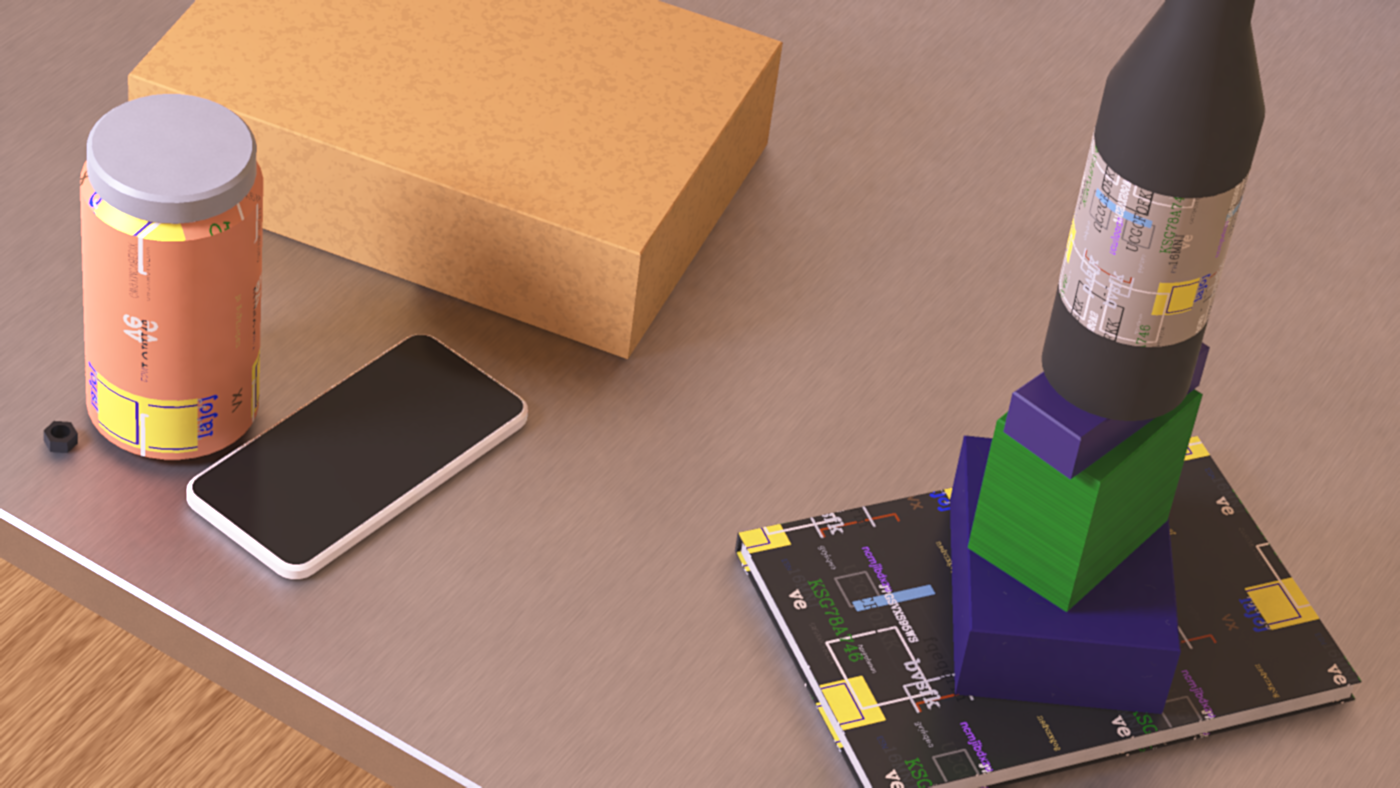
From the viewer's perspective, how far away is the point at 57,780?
253.1cm

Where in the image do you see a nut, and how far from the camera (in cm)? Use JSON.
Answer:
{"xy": [60, 431], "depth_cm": 148.3}

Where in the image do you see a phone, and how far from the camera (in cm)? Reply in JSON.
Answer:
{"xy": [356, 455], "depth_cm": 148.3}

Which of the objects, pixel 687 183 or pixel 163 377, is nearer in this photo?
pixel 163 377

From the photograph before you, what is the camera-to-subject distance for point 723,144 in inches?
62.60

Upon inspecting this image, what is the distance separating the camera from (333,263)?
1.583 meters

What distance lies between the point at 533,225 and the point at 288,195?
126mm

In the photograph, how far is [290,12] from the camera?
161.1 centimetres

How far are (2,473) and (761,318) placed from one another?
0.356m

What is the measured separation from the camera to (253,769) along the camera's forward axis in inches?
100.71

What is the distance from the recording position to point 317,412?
1.500 meters

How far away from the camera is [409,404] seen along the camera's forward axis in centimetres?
150.9

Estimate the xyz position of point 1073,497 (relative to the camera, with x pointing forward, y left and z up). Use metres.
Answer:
(1.359, -0.149, -0.041)

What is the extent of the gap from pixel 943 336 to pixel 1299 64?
0.304m

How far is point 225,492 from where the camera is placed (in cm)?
145.9

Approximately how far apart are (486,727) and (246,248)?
0.727 ft

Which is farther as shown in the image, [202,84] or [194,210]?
[202,84]

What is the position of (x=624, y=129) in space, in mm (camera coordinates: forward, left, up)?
(1574, 35, 122)
